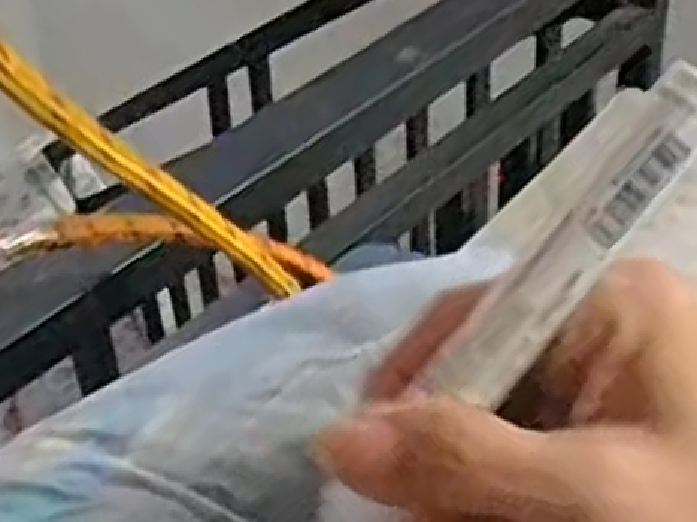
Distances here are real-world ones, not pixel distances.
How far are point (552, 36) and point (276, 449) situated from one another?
1151 millimetres

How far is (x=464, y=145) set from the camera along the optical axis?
5.199 ft

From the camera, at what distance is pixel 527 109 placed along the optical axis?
4.808ft

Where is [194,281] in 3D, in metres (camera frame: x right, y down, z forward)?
(-0.098, 0.013, 0.743)

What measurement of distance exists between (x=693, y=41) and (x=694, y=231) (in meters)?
1.289

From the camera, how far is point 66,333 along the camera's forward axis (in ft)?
2.408

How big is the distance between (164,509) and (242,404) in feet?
0.121

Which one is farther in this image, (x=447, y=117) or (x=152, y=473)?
(x=447, y=117)

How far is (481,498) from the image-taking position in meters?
0.222

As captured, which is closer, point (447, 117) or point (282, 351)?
point (282, 351)

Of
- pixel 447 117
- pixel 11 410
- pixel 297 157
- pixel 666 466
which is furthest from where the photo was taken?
pixel 297 157

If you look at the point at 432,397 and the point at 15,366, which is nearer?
the point at 432,397

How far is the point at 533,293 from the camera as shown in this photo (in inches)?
9.25

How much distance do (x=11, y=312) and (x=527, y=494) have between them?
0.557 meters

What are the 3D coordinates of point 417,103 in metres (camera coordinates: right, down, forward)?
(0.096, -0.219, 1.631)

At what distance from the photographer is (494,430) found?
0.742 feet

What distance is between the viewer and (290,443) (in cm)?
29.2

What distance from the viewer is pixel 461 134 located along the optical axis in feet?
5.192

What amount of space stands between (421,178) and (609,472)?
1452mm

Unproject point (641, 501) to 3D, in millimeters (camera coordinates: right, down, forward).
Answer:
(55, 45, 218)

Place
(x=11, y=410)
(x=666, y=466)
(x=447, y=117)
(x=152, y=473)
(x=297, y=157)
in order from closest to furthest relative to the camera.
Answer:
(x=666, y=466), (x=152, y=473), (x=11, y=410), (x=447, y=117), (x=297, y=157)

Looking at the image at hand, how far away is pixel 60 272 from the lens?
2.404 ft

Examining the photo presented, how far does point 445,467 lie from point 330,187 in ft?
4.898
